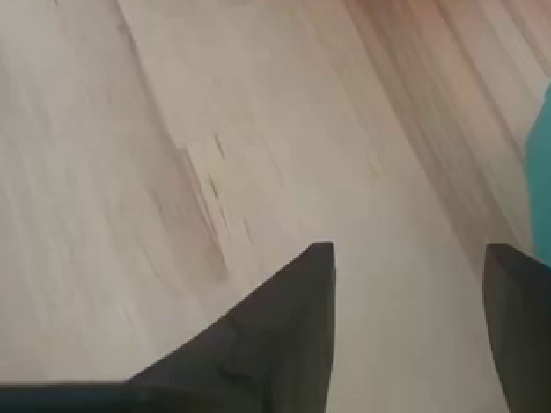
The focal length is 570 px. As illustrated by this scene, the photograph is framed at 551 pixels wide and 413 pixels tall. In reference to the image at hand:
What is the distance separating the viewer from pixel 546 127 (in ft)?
0.799

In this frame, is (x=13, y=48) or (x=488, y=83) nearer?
(x=488, y=83)

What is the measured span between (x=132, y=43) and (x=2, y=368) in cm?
17.2

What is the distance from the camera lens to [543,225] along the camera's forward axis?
0.255m

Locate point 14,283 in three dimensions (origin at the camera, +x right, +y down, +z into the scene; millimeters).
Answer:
(-122, 36, 296)

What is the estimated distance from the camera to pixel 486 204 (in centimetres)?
28.0

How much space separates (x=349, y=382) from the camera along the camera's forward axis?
0.270 m

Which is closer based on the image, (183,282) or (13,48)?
(183,282)

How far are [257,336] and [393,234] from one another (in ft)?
0.725

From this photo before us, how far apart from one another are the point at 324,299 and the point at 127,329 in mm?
219

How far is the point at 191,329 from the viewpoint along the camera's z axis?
28.3 centimetres

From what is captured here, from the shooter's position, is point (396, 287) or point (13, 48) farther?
point (13, 48)

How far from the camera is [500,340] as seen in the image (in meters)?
0.094

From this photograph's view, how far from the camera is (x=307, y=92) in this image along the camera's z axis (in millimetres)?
302

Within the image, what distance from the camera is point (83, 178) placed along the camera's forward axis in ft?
0.998

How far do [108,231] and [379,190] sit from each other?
13.5 cm

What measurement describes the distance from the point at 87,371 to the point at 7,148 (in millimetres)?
120

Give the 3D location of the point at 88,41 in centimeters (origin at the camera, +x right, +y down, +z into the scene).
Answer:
(-9.9, -8.9, 32.0)

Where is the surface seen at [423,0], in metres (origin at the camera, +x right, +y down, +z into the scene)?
(0.083, -0.116, 0.306)

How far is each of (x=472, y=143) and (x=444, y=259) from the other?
0.063 meters

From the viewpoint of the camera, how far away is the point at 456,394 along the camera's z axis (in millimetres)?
264
